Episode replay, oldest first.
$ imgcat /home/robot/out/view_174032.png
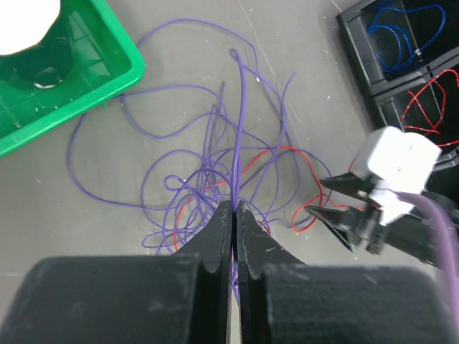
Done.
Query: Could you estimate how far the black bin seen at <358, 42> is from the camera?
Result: 14.9 inches
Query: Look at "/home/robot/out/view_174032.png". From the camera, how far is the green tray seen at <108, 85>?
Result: 9.4 inches
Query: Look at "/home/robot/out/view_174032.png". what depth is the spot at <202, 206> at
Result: 13.1 inches
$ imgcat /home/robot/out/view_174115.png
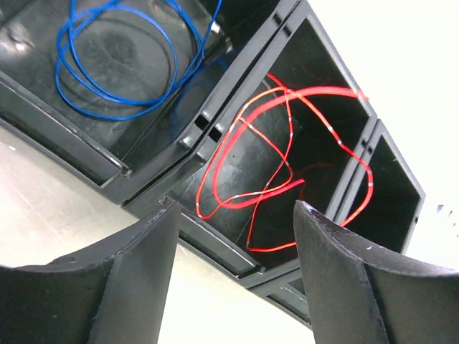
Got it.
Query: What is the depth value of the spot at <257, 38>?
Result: 6.7 inches
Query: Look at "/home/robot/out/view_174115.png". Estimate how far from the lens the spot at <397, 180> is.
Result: 11.3 inches
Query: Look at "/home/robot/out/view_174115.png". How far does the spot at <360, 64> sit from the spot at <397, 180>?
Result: 6.6 inches
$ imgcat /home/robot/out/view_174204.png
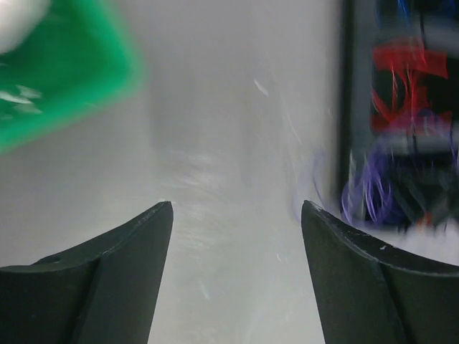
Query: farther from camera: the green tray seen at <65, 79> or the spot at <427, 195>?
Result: The spot at <427, 195>
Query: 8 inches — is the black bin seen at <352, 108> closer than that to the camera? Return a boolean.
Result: False
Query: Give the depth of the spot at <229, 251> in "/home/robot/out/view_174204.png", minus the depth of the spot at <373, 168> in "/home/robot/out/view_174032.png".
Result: 4.5 inches
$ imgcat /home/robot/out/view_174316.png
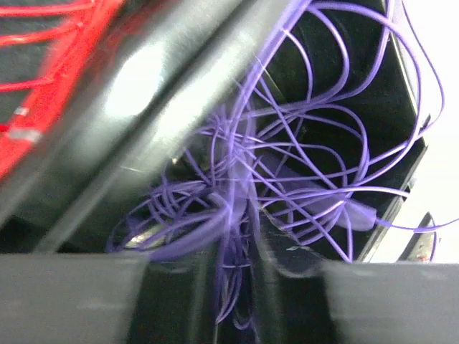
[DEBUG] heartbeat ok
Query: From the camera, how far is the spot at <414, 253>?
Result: 14.0 inches
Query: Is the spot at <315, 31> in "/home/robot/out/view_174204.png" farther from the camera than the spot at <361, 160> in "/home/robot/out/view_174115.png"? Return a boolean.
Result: True
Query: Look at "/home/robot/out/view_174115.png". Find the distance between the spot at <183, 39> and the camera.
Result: 8.8 inches
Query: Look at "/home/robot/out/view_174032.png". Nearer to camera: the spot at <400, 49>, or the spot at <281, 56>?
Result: The spot at <281, 56>
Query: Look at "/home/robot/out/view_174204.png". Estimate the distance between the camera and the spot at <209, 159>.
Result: 11.4 inches
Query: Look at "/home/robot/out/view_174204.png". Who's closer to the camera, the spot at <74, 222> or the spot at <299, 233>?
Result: The spot at <74, 222>
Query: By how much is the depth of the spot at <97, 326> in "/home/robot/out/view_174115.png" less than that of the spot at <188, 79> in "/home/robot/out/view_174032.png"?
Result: 10.3 inches
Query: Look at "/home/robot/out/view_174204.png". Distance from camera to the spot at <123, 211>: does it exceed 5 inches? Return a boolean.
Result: True
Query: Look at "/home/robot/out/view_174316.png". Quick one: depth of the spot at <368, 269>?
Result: 1.3 inches
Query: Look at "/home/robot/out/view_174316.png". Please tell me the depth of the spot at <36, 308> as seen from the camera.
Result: 1.2 inches
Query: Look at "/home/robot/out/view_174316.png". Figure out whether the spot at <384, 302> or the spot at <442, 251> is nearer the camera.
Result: The spot at <384, 302>
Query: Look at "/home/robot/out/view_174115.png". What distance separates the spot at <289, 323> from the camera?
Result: 11.7 inches
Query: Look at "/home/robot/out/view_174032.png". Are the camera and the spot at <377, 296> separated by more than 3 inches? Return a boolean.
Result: False
